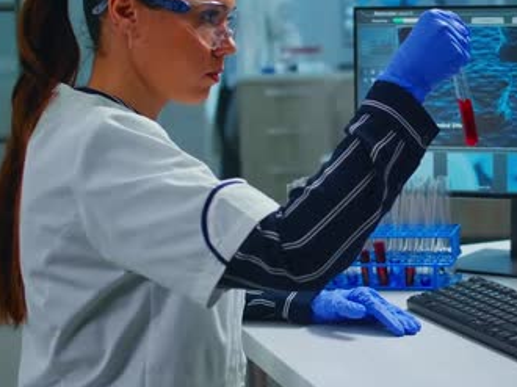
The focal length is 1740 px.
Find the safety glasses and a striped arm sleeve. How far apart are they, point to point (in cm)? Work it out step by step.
Safety glasses: at (195, 13), depth ≈ 220.5 cm
Striped arm sleeve: at (337, 199), depth ≈ 206.5 cm
Gap across the image ≈ 30.1 cm
Depth gap = 220.5 - 206.5 = 14.0 cm
Straight-line distance = sqrt(gap across the image^2 + depth gap^2) = sqrt(30.1^2 + 14.0^2) = 33.2 cm
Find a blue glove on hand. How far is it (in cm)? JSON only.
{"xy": [362, 309], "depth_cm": 248.0}
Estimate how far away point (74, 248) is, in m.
2.16
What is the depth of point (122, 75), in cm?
223.6
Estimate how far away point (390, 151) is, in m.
2.08
